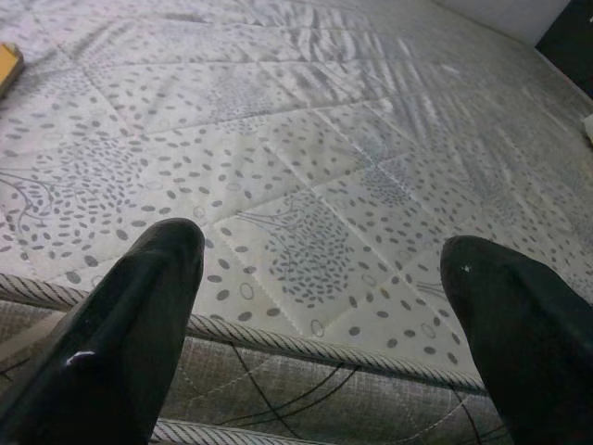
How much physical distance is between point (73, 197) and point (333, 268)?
0.17 metres

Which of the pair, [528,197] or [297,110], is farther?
[528,197]

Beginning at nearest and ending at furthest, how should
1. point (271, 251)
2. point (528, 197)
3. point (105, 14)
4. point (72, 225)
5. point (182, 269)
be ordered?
point (182, 269)
point (72, 225)
point (271, 251)
point (105, 14)
point (528, 197)

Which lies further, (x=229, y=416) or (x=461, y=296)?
(x=229, y=416)

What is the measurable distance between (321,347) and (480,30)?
129.4cm

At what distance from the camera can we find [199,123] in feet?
1.04

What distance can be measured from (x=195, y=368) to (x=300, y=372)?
5.8 centimetres

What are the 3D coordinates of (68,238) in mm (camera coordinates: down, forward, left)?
(8, 207, 129)

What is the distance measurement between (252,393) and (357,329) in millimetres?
75

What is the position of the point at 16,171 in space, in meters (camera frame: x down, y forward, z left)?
(-0.031, 0.224, 0.171)

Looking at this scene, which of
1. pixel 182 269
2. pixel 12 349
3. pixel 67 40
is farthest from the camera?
pixel 67 40

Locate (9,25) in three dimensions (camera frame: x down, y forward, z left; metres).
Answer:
(-0.168, 0.315, 0.245)

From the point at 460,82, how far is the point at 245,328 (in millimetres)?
682

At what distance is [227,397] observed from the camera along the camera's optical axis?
0.21m

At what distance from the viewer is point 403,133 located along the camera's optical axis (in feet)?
1.49

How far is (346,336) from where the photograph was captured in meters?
0.23

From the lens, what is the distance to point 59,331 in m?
0.06

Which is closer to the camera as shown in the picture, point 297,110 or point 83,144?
point 83,144

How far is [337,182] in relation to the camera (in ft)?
1.09

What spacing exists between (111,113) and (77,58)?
7.9cm

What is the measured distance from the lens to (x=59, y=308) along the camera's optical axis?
0.591 ft

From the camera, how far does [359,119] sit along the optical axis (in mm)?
434

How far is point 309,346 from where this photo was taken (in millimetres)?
218
